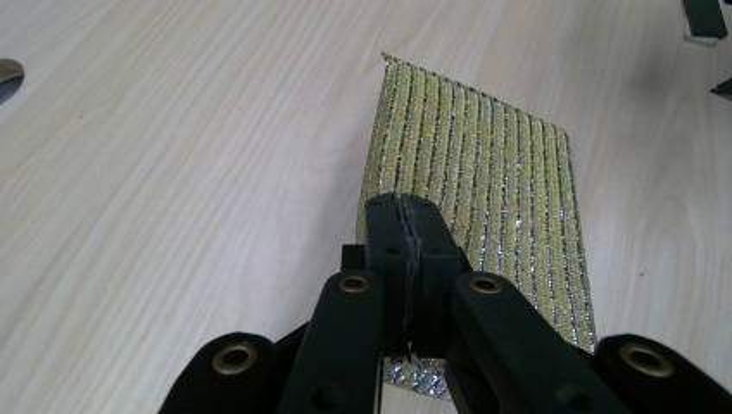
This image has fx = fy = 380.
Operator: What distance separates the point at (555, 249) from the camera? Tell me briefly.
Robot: I'd estimate 0.148 m.
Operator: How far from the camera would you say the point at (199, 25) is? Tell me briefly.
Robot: The point at (199, 25) sits about 0.285 m away.
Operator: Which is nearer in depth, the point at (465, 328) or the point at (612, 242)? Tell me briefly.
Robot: I'd say the point at (465, 328).
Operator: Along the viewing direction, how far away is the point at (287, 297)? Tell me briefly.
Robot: I'd say 0.200 m.
